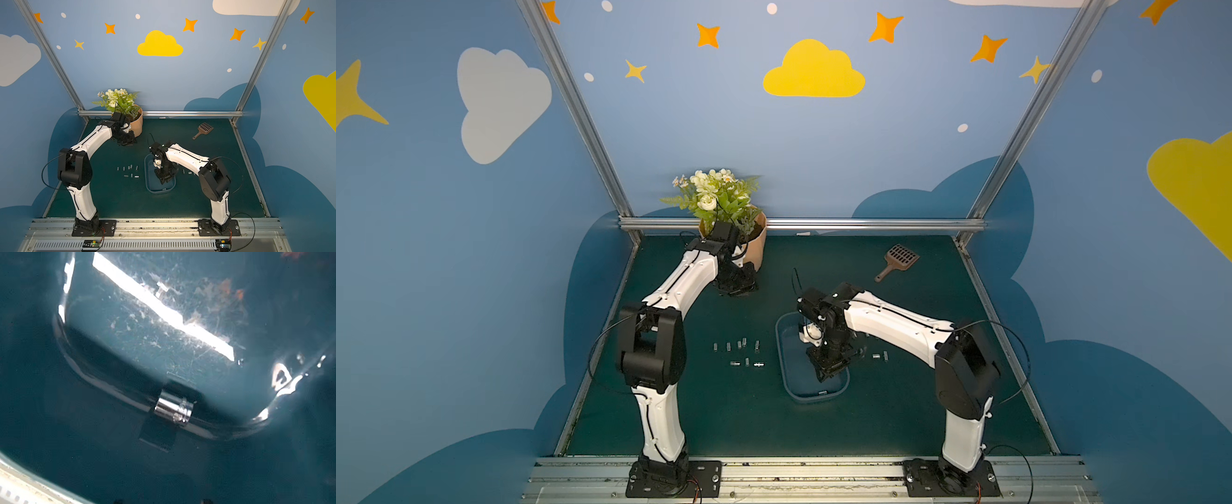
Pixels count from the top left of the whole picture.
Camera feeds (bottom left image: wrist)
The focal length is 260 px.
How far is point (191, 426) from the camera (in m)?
0.161
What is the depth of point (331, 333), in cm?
11.6
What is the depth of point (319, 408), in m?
0.127
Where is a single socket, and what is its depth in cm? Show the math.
Location: (173, 410)
Edges: (157, 401), (190, 415)
Size in pixels = sqrt((190 - 157)**2 + (415 - 401)**2) = 36 px
Real size ~ 2.1 cm
Depth = focal length * real size / size in pixels = 260 * 2.1 / 36 = 15.2 cm
